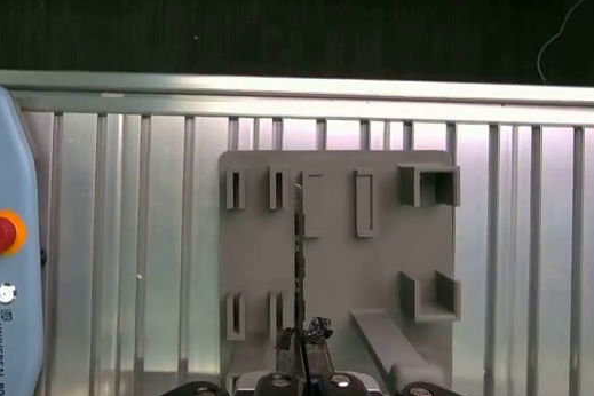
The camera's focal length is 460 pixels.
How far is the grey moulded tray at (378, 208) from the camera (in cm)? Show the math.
True size: about 20.7 cm
Opposite edges: (220, 271), (452, 271)
Size in pixels = 452 - 220 = 232 px
Distance from the camera = focal length * true size / size in pixels = 460 * 20.7 / 232 = 41.0 cm
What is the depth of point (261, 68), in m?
1.210
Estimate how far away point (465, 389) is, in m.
0.409
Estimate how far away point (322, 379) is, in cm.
11.8
